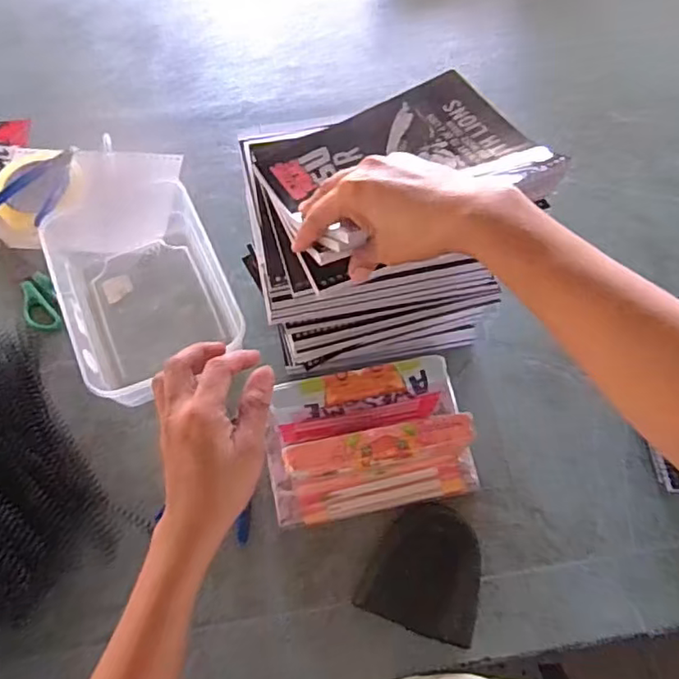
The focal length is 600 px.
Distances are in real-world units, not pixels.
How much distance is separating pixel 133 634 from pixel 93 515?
24.3cm

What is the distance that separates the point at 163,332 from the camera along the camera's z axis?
0.64 metres

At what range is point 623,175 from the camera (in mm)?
721

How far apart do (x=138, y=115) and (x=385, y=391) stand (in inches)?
21.66

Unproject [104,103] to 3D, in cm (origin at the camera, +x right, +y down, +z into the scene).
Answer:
(-31.6, -31.6, 81.7)

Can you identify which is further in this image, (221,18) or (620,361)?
(221,18)

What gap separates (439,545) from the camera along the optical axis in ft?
1.75

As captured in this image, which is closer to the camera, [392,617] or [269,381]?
[269,381]

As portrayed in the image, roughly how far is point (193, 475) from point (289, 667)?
250mm

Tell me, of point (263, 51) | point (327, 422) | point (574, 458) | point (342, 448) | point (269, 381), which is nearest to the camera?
point (269, 381)

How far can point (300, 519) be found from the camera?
0.54 m

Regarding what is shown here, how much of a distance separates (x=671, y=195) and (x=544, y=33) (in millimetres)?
356

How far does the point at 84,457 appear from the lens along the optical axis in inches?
23.17

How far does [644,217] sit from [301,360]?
0.43 meters

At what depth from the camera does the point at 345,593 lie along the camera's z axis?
1.743 feet

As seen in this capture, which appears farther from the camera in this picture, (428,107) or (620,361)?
(428,107)

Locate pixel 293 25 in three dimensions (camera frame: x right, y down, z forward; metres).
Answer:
(-0.067, -0.457, 0.887)

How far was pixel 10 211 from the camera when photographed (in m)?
0.72

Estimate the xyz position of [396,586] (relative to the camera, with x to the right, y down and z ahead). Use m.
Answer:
(0.051, 0.220, 0.530)

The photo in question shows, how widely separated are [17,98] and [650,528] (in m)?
0.92

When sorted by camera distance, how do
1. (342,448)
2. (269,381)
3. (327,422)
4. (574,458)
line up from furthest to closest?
(574,458), (327,422), (342,448), (269,381)

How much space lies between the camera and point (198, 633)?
1.701ft

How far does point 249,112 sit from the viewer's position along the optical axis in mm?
806
